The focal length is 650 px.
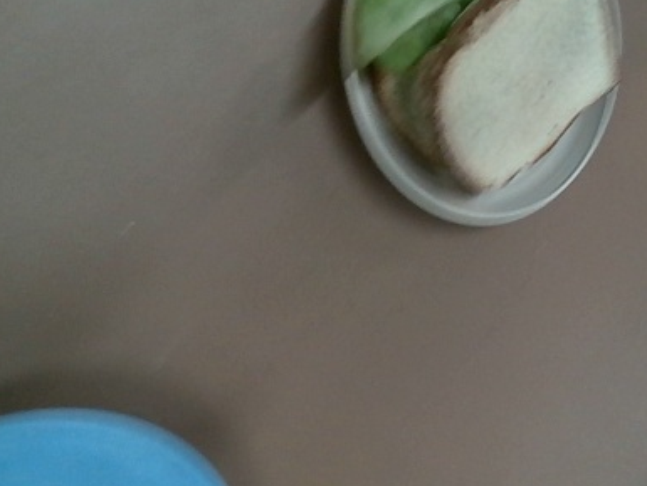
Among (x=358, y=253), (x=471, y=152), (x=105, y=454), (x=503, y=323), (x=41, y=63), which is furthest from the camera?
(x=503, y=323)

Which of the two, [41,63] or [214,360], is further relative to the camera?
[214,360]

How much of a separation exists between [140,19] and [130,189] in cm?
8.2

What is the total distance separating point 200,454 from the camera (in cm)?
35.7

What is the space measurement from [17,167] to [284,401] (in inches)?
7.32

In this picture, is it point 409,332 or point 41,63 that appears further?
point 409,332

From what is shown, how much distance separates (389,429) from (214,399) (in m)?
0.12

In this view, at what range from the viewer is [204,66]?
0.34 m

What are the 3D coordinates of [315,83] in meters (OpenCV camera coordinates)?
(-0.004, -0.088, 0.365)

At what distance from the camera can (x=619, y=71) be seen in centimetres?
45.2

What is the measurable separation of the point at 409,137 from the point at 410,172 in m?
0.02

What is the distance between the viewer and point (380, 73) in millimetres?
359

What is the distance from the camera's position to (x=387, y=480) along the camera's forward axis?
0.42 m

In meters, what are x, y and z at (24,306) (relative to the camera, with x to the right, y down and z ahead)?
(-0.141, 0.030, 0.319)

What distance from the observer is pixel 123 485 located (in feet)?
1.10

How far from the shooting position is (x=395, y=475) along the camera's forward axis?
1.374 ft

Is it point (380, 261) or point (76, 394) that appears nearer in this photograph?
point (76, 394)

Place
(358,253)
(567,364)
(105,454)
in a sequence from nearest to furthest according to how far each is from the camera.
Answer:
(105,454), (358,253), (567,364)

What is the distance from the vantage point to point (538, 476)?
18.61 inches

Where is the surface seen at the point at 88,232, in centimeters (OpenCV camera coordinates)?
(-11.4, -0.5, 32.6)

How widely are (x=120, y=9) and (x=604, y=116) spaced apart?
0.978ft

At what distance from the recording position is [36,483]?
320mm

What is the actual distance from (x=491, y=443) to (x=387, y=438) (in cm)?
8.7
